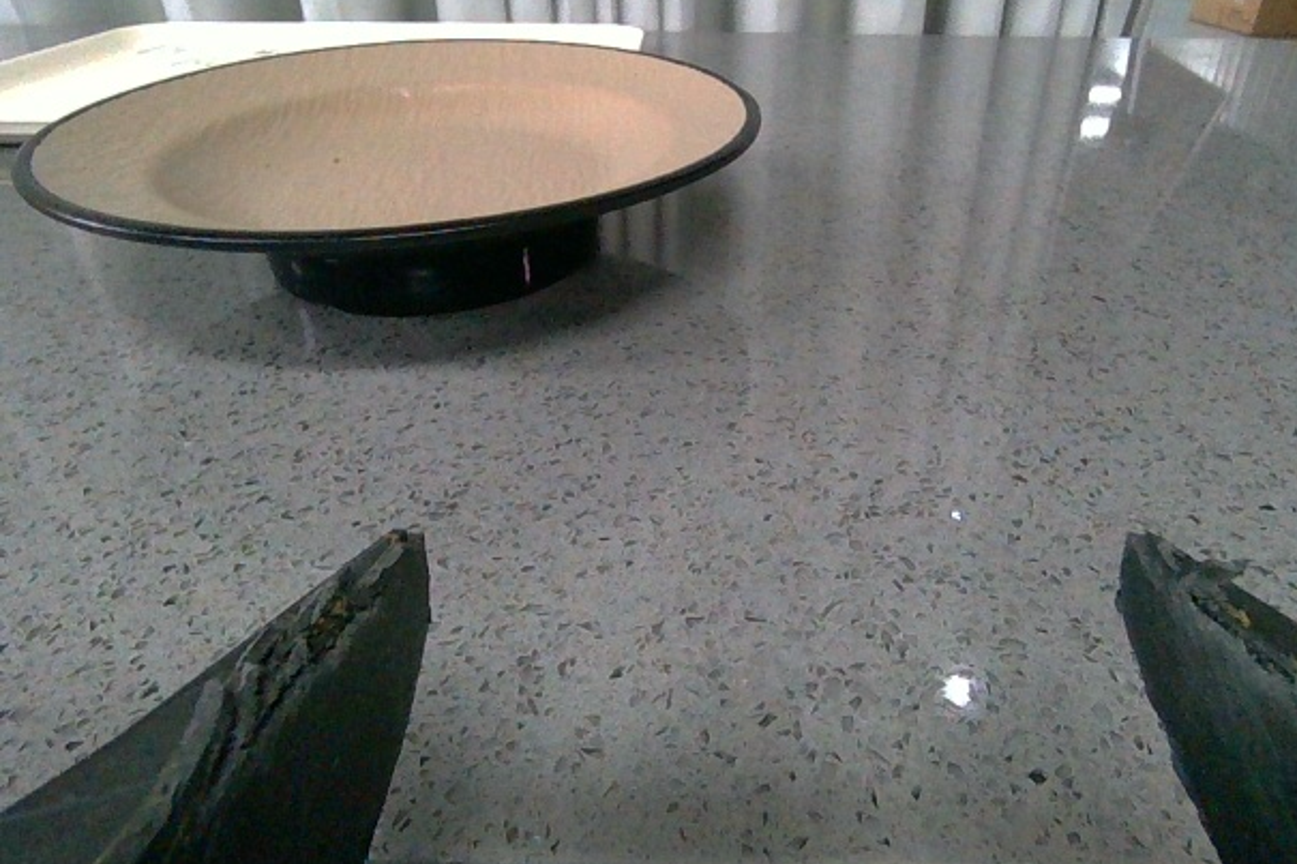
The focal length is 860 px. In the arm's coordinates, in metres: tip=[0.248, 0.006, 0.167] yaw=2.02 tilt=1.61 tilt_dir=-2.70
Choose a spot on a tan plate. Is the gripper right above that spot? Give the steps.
Tan plate: pixel (389, 142)
Spot straight below the gripper: (751, 806)
Error right in the image: about -0.124 m
Error up in the image: about 0.254 m
Image right, in the arm's axes = (cos(yaw), sin(yaw)) = (cos(2.02), sin(2.02)) = (-0.434, 0.901)
Image up, in the arm's axes = (-sin(yaw), cos(yaw)) = (-0.901, -0.434)
Move = error right * image right + error up * image up = -0.124 * (-0.434, 0.901) + 0.254 * (-0.901, -0.434) = (-0.175, -0.222) m
Target = tip + move = (0.248, 0.006) + (-0.175, -0.222) = (0.073, -0.216) m
Length of the move = sqrt((-0.175)^2 + (-0.222)^2) = 0.283 m
Lined up (within 0.02 m)? 0.283 >= 0.02, so no
